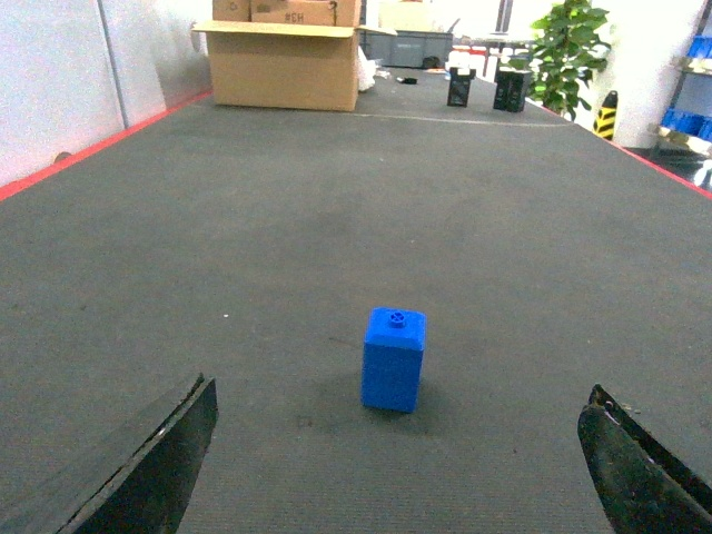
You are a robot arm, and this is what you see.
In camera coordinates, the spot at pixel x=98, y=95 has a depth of 41.0 inches.
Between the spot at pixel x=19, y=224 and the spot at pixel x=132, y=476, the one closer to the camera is the spot at pixel x=132, y=476.
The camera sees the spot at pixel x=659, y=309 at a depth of 20.6 inches.
